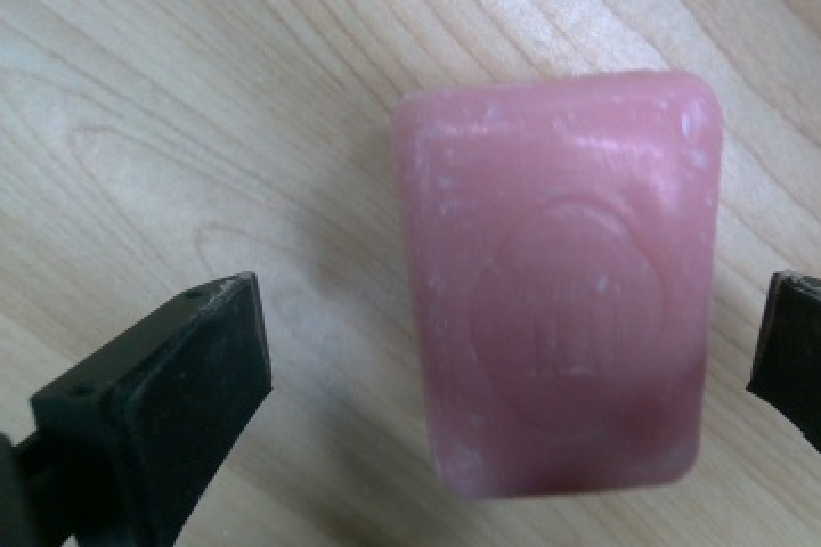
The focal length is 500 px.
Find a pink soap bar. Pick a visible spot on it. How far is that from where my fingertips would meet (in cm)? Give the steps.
Where the fingertips would meet: pixel (521, 302), depth ~ 11.2 cm
Pink soap bar: pixel (559, 279), depth ~ 7.7 cm
Forward = object depth - fingertip depth = 7.7 - 11.2 = -3.5 cm
Right of the fingertips ~ 0.3 cm
Down from the fingertips ~ -0.6 cm
Straight-line distance = sqrt(forward**2 + right**2 + down**2) = sqrt((-3.5)**2 + 0.3**2 + (-0.6)**2) = 3.6 cm
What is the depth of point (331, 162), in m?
0.10
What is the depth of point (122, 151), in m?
0.10
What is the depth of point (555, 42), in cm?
9.5
